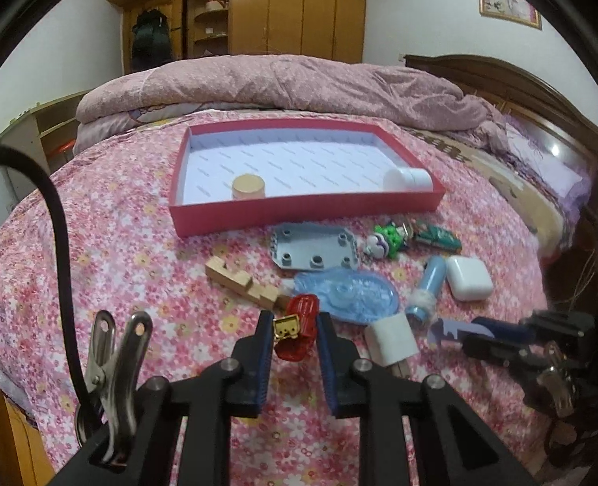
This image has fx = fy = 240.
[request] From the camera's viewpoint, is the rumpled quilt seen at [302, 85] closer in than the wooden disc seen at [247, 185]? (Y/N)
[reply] N.
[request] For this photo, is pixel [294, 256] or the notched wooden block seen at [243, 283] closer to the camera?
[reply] The closer one is the notched wooden block seen at [243, 283].
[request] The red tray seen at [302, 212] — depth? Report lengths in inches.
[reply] It's about 7.9 in away.
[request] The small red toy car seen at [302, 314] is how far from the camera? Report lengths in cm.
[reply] 12.1 cm or so.
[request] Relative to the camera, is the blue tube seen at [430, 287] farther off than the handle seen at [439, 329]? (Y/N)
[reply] Y.
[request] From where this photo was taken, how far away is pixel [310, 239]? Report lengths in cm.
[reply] I'd say 19.3 cm.
